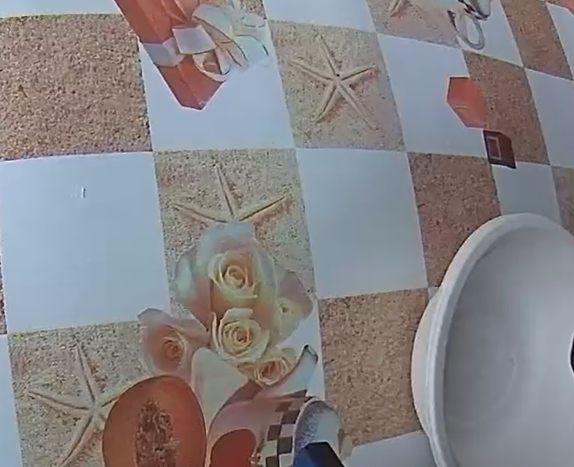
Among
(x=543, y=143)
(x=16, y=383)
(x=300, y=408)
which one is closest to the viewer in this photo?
(x=16, y=383)

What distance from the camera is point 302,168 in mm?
238

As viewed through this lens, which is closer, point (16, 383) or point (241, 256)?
point (16, 383)

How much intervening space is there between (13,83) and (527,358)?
274 millimetres

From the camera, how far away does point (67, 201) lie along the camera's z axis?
0.191 m

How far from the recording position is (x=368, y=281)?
242 millimetres

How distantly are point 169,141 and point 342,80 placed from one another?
0.093 m

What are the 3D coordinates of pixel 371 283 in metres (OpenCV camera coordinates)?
(0.038, 0.021, 0.243)

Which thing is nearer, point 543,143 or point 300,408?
point 300,408

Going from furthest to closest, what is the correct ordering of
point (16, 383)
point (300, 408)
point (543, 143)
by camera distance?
point (543, 143) > point (300, 408) > point (16, 383)

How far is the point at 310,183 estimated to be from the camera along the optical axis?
238 mm

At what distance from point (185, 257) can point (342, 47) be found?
0.134 meters

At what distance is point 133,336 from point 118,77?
0.344 ft

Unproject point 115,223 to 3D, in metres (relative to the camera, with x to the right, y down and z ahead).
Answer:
(-0.064, -0.004, 0.198)

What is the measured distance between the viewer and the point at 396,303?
9.72 inches

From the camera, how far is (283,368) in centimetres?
21.8

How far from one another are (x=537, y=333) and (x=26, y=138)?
0.259 metres

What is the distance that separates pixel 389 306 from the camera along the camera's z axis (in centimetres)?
24.5

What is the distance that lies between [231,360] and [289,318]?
0.030 meters

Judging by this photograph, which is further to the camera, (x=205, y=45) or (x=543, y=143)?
(x=543, y=143)

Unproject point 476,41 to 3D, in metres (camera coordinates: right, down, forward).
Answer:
(0.123, -0.118, 0.311)

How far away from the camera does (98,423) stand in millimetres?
182

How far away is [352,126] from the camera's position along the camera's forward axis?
254 millimetres
